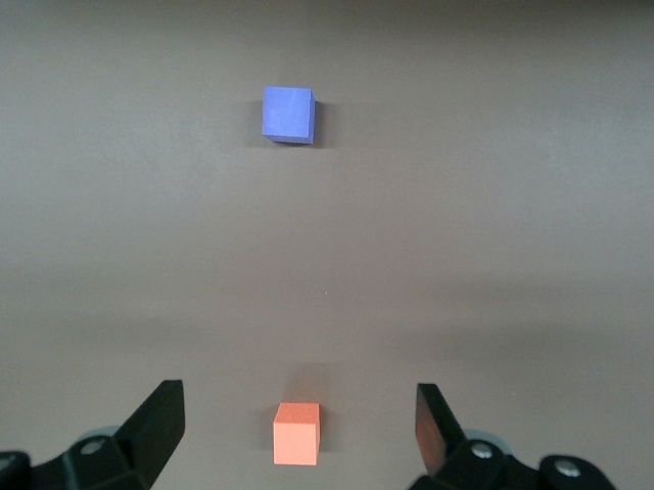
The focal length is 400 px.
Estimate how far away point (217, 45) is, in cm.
54.8
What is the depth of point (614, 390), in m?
0.58
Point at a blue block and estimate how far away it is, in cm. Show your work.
Pixel: (289, 106)
Edges: (287, 142), (289, 88)
Apparent size = sqrt((289 - 287)**2 + (142 - 88)**2) = 54 px
True size ~ 6.6 cm
Depth = focal length * true size / apparent size = 400 * 6.6 / 54 = 48.9 cm
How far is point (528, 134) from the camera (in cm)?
54.4
